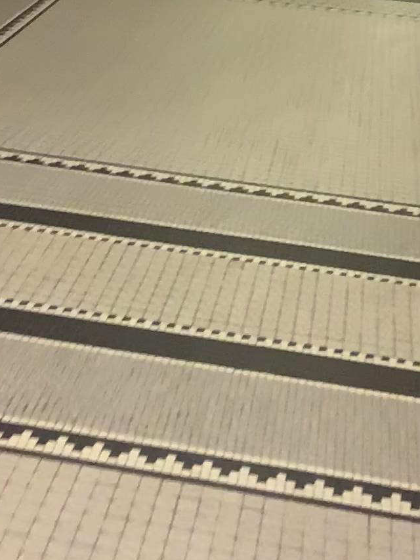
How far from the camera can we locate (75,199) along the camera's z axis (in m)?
3.35

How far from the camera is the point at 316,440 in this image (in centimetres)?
239

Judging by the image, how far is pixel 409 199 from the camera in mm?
3569

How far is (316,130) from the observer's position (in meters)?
4.06

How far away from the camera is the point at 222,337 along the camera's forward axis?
2719 millimetres

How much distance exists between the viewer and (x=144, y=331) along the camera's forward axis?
2707 mm

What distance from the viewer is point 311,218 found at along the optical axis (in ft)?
11.0

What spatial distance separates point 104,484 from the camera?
2190mm
